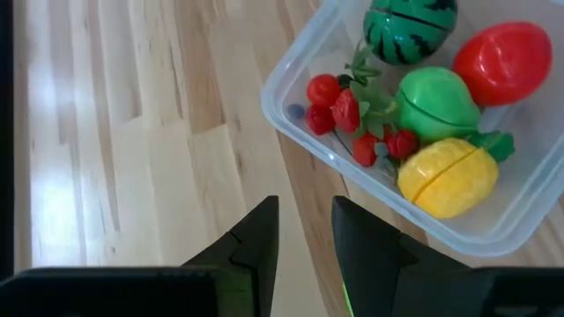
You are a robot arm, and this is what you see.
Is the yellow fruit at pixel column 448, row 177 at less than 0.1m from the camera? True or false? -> False.
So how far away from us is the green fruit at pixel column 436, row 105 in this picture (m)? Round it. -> 0.18
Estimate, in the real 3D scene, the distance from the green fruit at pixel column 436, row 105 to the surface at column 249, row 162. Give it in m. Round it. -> 0.15
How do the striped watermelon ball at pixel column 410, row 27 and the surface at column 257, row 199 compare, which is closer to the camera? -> striped watermelon ball at pixel column 410, row 27
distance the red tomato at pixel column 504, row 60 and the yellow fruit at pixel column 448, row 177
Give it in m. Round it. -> 0.08
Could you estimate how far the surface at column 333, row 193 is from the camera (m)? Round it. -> 0.23
